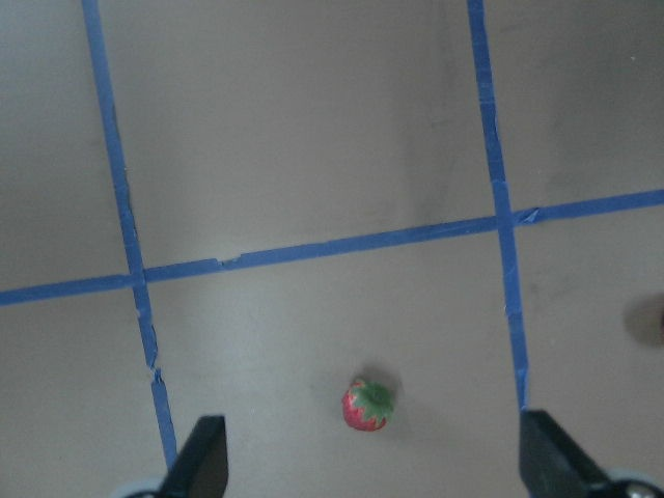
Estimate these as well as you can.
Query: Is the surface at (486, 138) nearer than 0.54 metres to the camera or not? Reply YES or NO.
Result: YES.
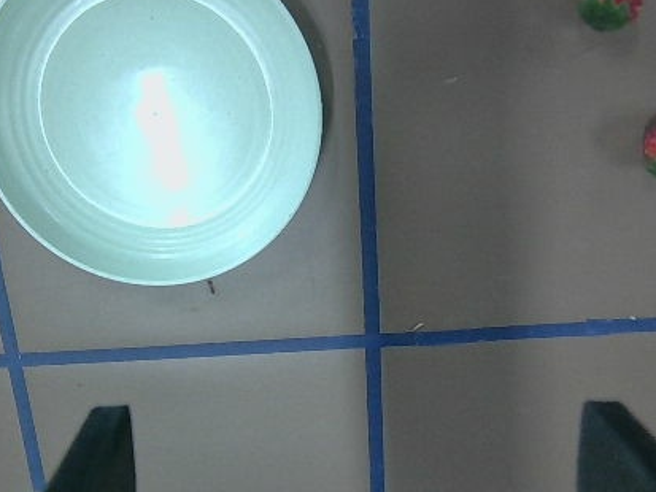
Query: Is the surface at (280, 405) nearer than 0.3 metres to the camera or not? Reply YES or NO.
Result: NO.
